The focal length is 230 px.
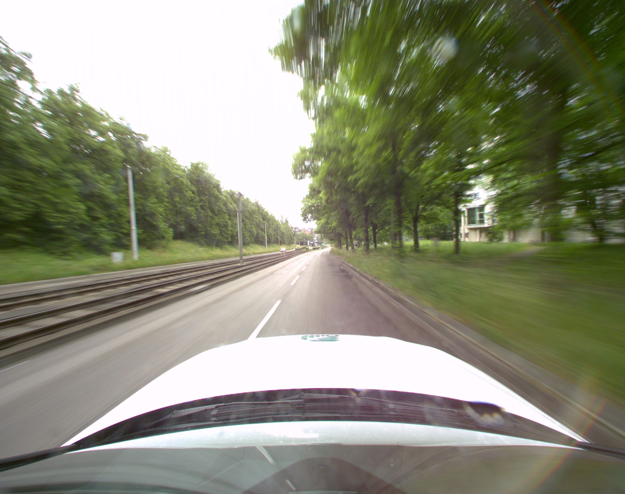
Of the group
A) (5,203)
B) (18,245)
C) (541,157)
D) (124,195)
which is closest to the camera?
(541,157)

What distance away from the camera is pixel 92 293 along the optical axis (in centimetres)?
881

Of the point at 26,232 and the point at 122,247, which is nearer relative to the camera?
the point at 26,232

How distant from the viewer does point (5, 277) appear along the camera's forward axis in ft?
45.5

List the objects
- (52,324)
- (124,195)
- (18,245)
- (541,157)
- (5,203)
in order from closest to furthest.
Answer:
(541,157), (52,324), (5,203), (18,245), (124,195)

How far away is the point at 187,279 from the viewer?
1184cm

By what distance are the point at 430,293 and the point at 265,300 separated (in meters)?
4.29

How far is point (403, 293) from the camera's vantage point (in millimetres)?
6491

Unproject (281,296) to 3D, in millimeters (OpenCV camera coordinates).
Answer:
(-1102, 1572, 7302)

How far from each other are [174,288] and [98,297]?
2.36 meters

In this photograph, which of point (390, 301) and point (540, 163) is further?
point (390, 301)

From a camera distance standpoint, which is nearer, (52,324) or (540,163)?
(540,163)

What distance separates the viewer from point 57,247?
1887 centimetres

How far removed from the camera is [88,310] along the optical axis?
6500 mm

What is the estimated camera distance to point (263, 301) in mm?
6602

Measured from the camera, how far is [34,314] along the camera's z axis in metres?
5.50

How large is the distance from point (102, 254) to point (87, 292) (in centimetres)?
1889

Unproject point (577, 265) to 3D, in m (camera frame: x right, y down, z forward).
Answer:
(9.46, 0.72, 8.50)

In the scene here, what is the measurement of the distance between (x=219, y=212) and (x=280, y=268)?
141ft

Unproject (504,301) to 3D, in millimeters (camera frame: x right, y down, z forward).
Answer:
(2813, 828, 3503)

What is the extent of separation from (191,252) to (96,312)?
3485cm

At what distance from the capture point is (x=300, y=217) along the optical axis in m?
25.0

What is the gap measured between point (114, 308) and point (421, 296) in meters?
7.63
